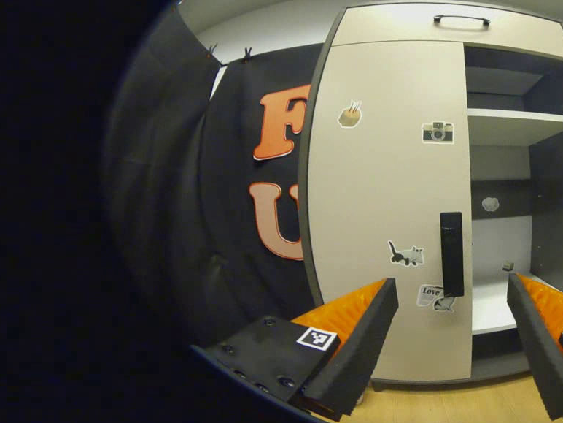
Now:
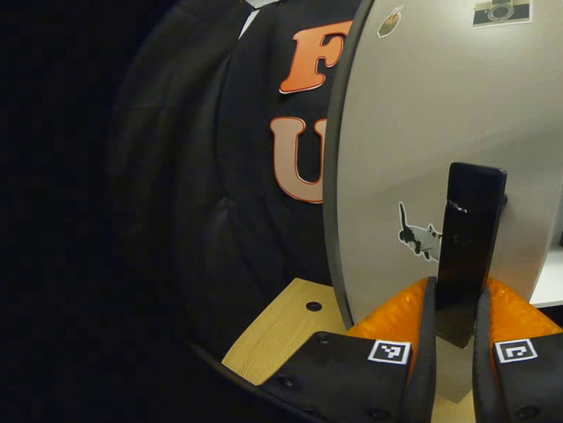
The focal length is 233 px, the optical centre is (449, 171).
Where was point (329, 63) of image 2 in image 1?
[296, 129]
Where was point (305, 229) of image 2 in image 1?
[293, 285]
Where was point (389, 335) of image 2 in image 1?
on the gripper
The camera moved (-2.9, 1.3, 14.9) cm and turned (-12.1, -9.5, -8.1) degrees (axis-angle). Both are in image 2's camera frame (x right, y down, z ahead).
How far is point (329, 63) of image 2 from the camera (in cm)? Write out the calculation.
Same point in image 1: (296, 129)
Lens distortion: too large to triangulate
Estimated depth ≈ 56.4 cm
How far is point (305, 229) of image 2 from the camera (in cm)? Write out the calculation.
Same point in image 1: (293, 285)
Lens distortion: too large to triangulate
Estimated depth ≈ 67.6 cm
